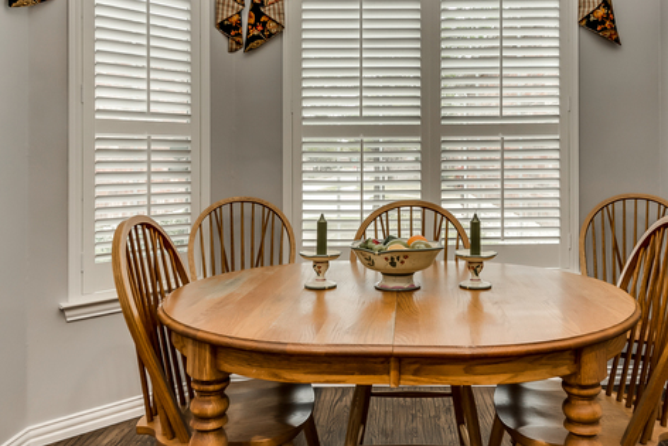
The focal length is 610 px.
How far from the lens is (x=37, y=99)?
248cm

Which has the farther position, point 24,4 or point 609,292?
point 24,4

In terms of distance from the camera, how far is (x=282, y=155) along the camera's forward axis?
10.2 ft

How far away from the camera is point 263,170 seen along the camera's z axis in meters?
3.10

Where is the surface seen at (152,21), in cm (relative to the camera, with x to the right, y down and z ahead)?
(-81, -92, 275)

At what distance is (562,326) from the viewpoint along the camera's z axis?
133cm

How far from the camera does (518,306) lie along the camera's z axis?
1.53 metres

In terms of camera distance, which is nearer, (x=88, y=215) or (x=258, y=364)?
(x=258, y=364)

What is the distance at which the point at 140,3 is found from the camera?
2.71 metres

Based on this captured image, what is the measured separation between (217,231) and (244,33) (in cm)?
98

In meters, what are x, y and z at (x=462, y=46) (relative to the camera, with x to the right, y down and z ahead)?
(0.66, -0.90, 2.96)

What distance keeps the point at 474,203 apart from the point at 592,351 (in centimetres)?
180

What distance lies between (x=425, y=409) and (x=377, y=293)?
1.32 meters

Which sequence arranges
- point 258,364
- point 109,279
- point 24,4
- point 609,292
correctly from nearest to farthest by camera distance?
point 258,364 < point 609,292 < point 24,4 < point 109,279

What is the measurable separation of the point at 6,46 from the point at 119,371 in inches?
56.1

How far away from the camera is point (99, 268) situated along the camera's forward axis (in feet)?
8.95

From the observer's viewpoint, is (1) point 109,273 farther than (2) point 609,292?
Yes

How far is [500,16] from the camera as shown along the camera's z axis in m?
2.92

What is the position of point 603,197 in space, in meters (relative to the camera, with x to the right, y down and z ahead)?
(1.38, -0.13, 2.96)

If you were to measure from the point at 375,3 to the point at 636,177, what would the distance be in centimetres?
160

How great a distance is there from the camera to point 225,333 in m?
1.36

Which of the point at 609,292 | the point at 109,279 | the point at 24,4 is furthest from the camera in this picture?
the point at 109,279

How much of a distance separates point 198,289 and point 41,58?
4.40ft
